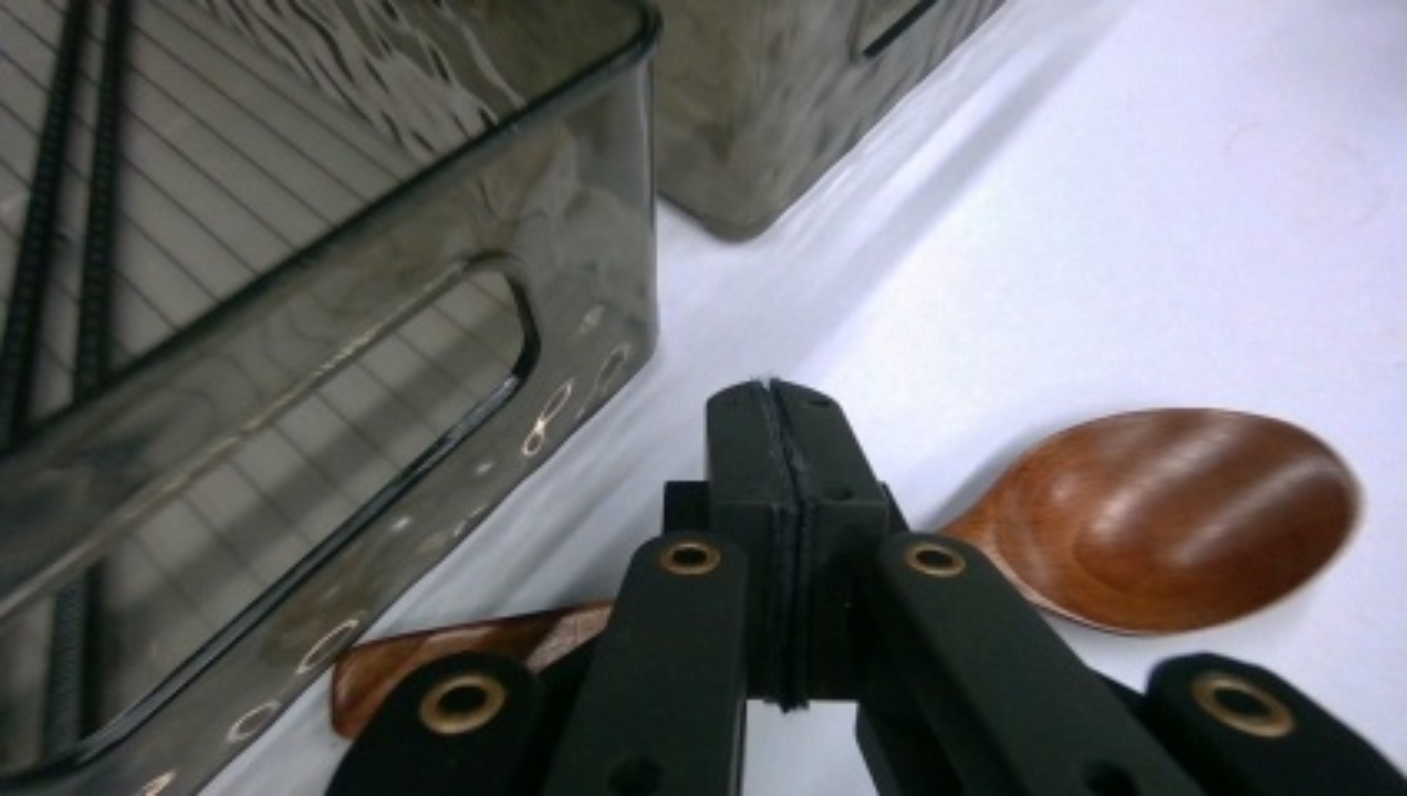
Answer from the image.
Prompt: how wide would u say the spoon at (1159, 522) is
I need it in centimetres.
Response: 4.2

Prompt: Range to the spoon at (1159, 522) (centimetres)?
Response: 13.2

Prompt: Can you estimate how long the spoon at (1159, 522) is (centimetres)?
Response: 7.1

